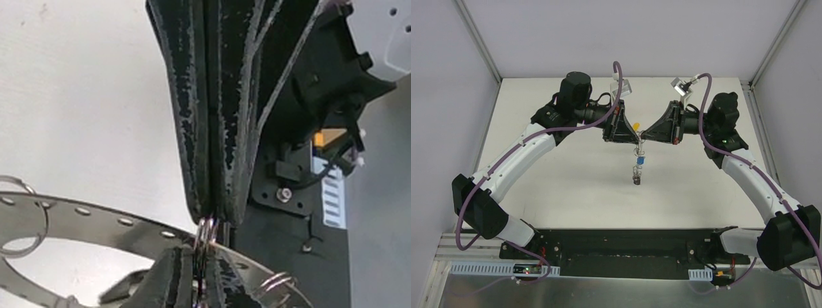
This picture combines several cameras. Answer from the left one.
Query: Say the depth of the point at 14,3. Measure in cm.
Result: 51.6 cm
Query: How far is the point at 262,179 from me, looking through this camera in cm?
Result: 55.7 cm
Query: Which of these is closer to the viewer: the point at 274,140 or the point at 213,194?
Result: the point at 213,194
